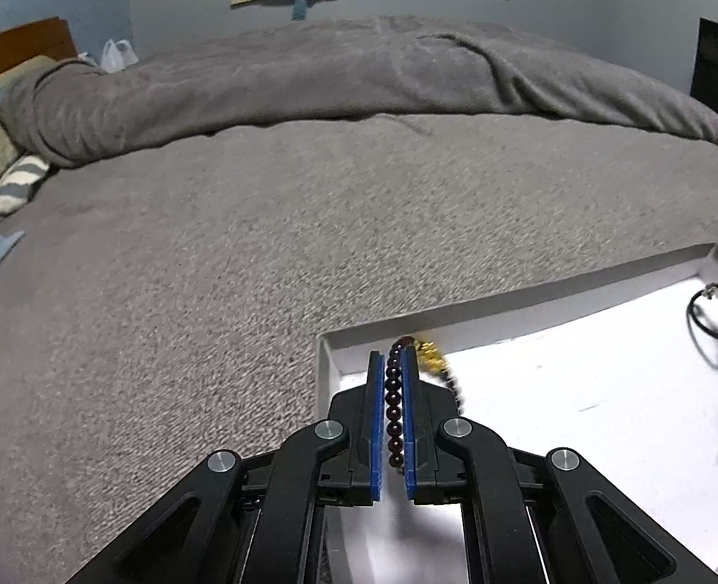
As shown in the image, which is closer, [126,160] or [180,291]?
[180,291]

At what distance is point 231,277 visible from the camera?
241 mm

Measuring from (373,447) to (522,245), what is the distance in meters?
0.215

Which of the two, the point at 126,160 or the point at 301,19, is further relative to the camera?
the point at 301,19

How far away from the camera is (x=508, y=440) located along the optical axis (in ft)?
0.462

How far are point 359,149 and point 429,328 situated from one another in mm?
286

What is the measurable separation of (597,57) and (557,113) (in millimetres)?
2010

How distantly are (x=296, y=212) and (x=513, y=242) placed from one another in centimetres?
18.2

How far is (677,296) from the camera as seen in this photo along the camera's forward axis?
0.171m

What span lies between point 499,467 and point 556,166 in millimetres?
376

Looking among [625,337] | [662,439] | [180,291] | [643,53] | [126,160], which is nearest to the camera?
[662,439]

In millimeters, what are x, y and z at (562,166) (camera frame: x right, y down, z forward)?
(228, -142, 327)

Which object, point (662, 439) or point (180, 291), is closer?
point (662, 439)

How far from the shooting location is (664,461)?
108 mm

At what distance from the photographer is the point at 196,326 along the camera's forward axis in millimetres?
210

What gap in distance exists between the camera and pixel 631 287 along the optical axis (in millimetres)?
169

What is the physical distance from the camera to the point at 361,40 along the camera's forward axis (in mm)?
565

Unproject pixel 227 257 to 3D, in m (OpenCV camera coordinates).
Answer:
(-0.103, -0.026, 0.259)

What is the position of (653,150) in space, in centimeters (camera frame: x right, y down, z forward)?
(46.4, -22.3, 37.0)

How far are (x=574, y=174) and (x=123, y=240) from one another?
19.19 inches

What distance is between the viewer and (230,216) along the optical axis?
301mm

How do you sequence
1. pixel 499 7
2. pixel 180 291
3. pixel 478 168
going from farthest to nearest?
pixel 499 7, pixel 478 168, pixel 180 291

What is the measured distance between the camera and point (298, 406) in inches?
6.55
